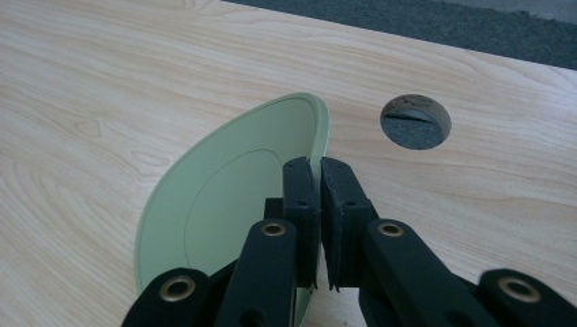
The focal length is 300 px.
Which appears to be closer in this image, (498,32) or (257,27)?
(257,27)

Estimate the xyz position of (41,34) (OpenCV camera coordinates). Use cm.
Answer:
(-27.3, -14.2, 32.6)

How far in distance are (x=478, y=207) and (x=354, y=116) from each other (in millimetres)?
102

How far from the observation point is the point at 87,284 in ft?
0.626

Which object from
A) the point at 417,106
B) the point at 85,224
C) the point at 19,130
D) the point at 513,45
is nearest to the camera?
the point at 85,224

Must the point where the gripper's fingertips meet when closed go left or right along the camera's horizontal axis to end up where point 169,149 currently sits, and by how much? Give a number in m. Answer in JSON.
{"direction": "left", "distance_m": 0.102}

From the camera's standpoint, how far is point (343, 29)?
0.272m

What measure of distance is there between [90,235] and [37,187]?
0.232ft

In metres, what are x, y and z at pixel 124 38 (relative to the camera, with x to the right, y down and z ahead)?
(-0.170, -0.129, 0.305)

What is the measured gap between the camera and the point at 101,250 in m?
0.201

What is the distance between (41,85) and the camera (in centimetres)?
28.7

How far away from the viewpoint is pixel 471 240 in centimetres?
17.5

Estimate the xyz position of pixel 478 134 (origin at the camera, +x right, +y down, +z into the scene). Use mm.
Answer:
(134, -20, 207)

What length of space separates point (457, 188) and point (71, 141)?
302 millimetres

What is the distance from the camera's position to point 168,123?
245 millimetres

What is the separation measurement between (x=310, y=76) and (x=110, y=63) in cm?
20.0

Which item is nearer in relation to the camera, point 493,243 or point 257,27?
point 493,243

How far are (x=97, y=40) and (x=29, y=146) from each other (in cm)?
13.1

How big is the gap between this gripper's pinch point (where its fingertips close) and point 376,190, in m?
0.099

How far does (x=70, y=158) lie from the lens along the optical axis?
241 mm

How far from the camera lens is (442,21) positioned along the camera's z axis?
104.9cm

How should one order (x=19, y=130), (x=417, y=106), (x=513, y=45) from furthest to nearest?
(x=513, y=45) → (x=19, y=130) → (x=417, y=106)

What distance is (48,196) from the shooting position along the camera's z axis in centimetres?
22.6

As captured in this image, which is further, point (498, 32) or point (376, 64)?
point (498, 32)

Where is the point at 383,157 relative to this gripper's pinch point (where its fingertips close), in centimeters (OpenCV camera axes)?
(5.8, -1.1, 9.5)

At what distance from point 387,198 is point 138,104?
22.1 centimetres

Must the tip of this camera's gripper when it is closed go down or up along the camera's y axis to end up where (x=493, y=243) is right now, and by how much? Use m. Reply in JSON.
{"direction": "down", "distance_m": 0.041}
